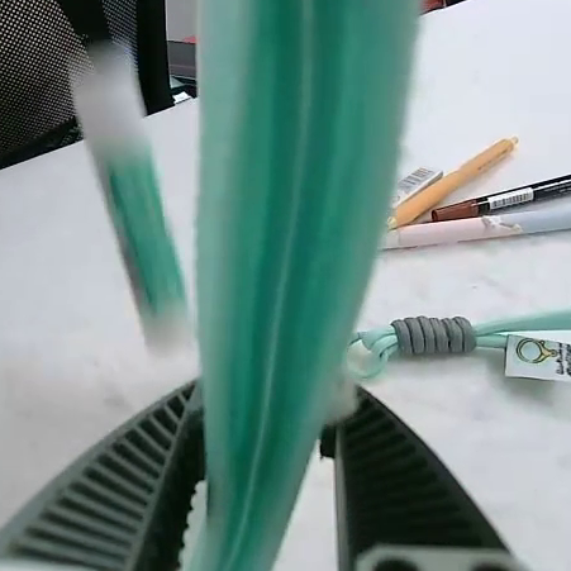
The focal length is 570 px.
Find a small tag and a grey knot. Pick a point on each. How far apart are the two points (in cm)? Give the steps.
Small tag: at (542, 357), depth ≈ 25.6 cm
Grey knot: at (432, 333), depth ≈ 27.4 cm
Gap across the image ≈ 4.4 cm
Depth gap = 27.4 − 25.6 = 1.8 cm
Total distance = √(gap across the image² + depth gap²) = √(4.4² + 1.8²) = 4.8 cm
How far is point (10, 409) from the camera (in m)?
0.28
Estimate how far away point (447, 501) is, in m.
0.09
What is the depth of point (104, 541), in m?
0.08
